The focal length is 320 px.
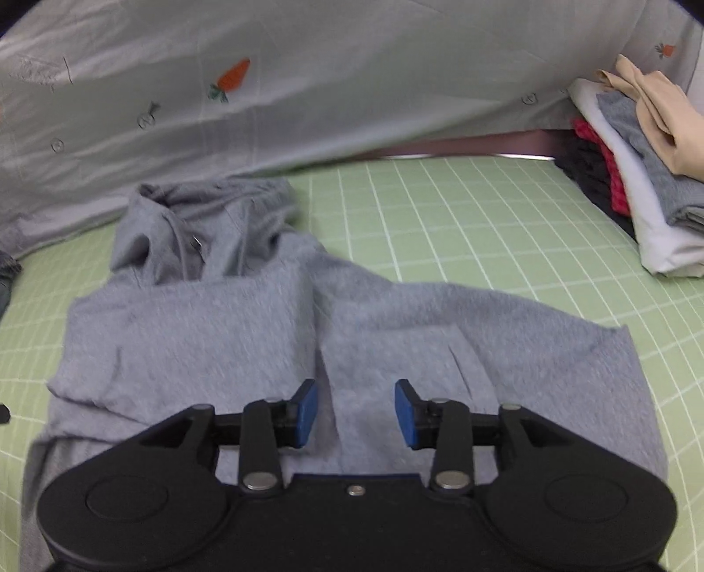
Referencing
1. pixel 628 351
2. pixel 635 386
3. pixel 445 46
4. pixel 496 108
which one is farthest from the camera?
pixel 496 108

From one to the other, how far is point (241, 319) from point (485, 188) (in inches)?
12.86

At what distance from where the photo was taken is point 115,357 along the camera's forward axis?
8.56 inches

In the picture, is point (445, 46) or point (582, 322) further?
point (445, 46)

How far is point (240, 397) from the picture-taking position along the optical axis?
0.19 metres

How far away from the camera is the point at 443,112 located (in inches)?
14.94

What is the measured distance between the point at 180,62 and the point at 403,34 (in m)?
0.27

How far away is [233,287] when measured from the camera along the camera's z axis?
245 millimetres

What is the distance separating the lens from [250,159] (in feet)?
1.35

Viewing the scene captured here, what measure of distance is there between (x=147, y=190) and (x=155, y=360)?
0.30 metres

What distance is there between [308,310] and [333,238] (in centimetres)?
12.5

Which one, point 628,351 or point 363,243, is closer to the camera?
point 628,351

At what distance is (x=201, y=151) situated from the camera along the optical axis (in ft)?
1.29

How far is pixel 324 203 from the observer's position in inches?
14.33

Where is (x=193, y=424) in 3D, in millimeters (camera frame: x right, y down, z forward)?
(-44, 32, 75)

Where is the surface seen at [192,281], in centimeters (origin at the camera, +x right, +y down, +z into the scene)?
(-14.2, -1.9, 25.5)

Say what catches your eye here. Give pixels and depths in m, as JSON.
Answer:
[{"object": "grey hoodie", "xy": [273, 334], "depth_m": 0.207}, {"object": "green grid mat", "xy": [462, 220], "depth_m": 0.329}, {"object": "pale printed sheet", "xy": [308, 88], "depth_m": 0.340}]

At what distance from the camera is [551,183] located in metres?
0.39
